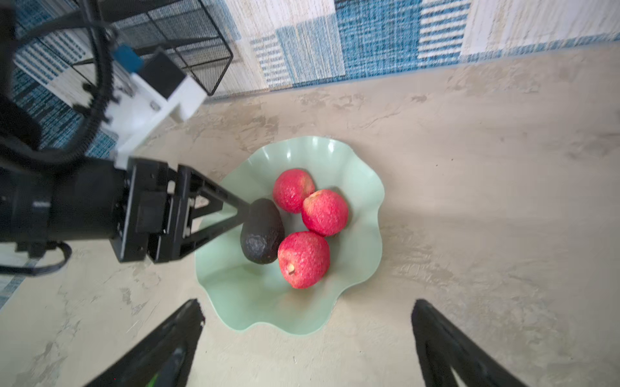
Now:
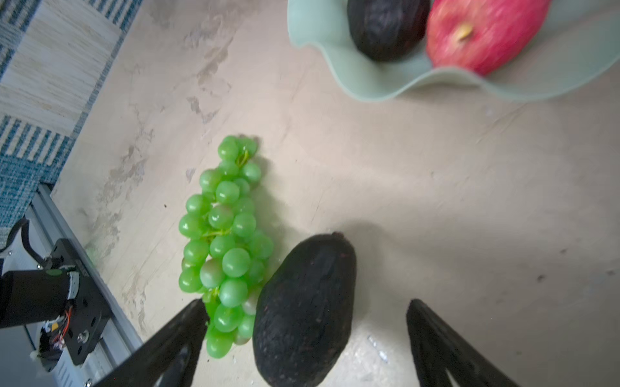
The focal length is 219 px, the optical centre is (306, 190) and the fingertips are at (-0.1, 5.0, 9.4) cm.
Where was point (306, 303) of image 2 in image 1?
out of view
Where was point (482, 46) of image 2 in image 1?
[300, 278]
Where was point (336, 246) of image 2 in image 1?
out of view
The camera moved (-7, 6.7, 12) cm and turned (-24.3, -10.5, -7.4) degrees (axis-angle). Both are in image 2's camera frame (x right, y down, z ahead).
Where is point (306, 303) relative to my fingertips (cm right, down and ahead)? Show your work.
Same point in image 1: out of view, so can't triangulate
Estimated depth ≈ 12.1 cm
Right of the camera ≈ 0.0 cm
Down from the camera ≈ 5.9 cm
Offset = (right, down, depth) - fingertips = (0.0, 5.9, 12.1) - (-0.1, 5.0, 9.4) = (0.1, 0.9, 2.7) cm
Would closing now pinch that exact spot? no
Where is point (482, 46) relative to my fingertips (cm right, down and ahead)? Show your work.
Same point in image 1: (300, 278)
Lens distortion: small
Without the rotation = (300, 278) rotated by (24.3, 10.5, 7.4) degrees = (335, 182)
Shift in x = 335 - 482 = -147 px
Pixels from centre = 335 - 306 = 29 px
Depth = (focal length * move right - pixels from centre * move ahead) / shift = (219 * (-7) - 29 * 12) / (-147) = (-1533 - 348) / (-147) = -1881 / (-147) = 12.8 cm
Right of the camera ≈ 10.3 cm
Down from the camera ≈ -7.9 cm
Offset = (right, down, depth) - fingertips = (10.3, -7.9, 12.8) - (-0.1, 5.0, 9.4) = (10.4, -12.9, 3.4) cm
Would closing now pinch that exact spot? no
